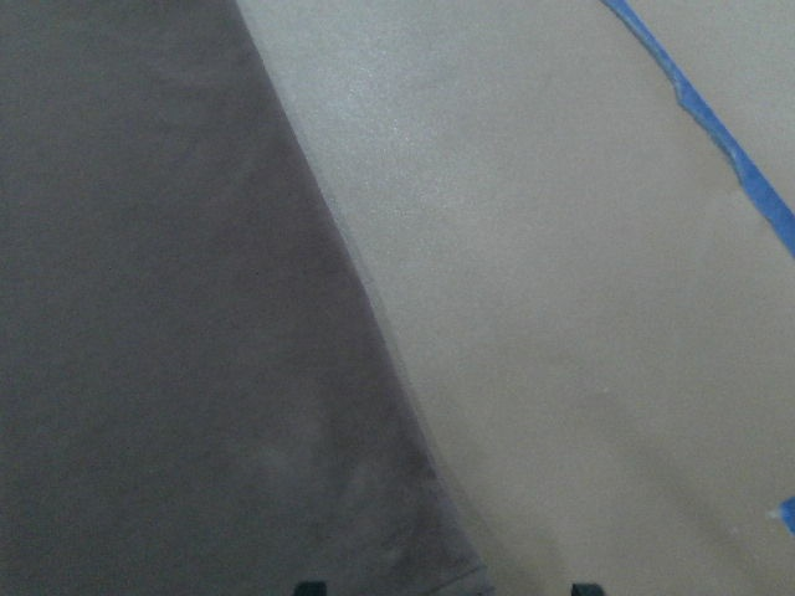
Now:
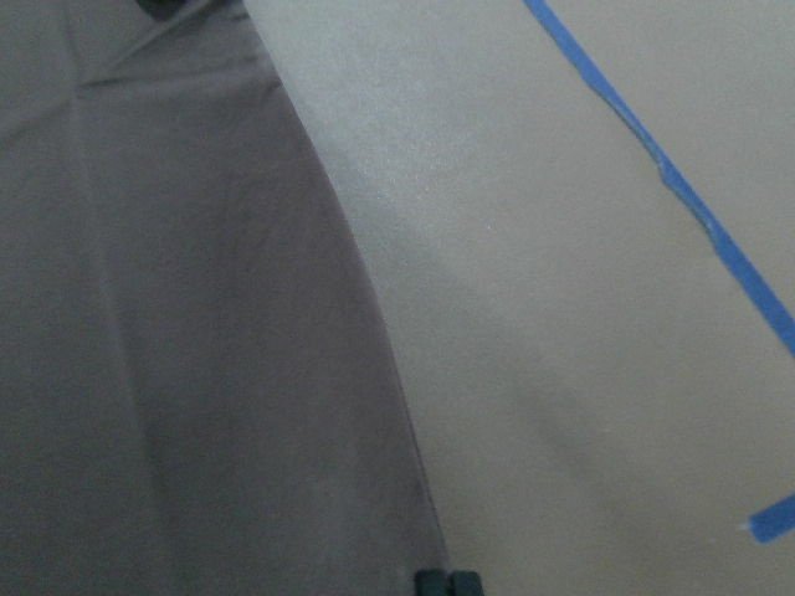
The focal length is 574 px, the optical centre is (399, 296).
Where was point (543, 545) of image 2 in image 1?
[525, 531]
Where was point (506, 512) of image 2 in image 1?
[480, 488]
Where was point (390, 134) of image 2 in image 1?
[357, 38]
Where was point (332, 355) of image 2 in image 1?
[270, 291]
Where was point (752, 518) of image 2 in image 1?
[784, 504]
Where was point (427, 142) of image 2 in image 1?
[401, 48]
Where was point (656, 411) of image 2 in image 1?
[668, 369]
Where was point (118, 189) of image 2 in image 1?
[19, 86]
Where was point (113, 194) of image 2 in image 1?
[12, 92]
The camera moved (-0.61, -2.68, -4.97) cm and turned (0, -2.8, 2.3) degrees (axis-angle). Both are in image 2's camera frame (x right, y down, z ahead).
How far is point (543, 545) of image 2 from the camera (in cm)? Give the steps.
In image 1: (525, 531)
Lens distortion: small
With the camera's turn undone = (525, 531) rotated by (0, 2.8, -2.3) degrees = (564, 528)
Disparity in x = 564 - 543 = 21 px
Pixels from centre = 564 - 399 = 165 px
Depth = (focal length · move right - pixels from centre · move ahead) / disparity = (574 · (-0.61) - 165 · (-4.97)) / 21 = (-350.14 - (-820.05)) / 21 = 469.91 / 21 = 22.4 cm
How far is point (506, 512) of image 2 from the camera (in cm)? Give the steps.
In image 1: (480, 488)
Lens distortion: small
With the camera's turn undone = (480, 488) rotated by (0, 2.8, -2.3) degrees = (517, 486)
Disparity in y = 486 - 512 = -26 px
Pixels from centre = 486 - 296 = 190 px
Depth = (focal length · move down - pixels from centre · move ahead) / disparity = (574 · (-2.68) - 190 · (-4.97)) / (-26) = (-1538.32 - (-944.3)) / (-26) = -594.02 / (-26) = 22.8 cm
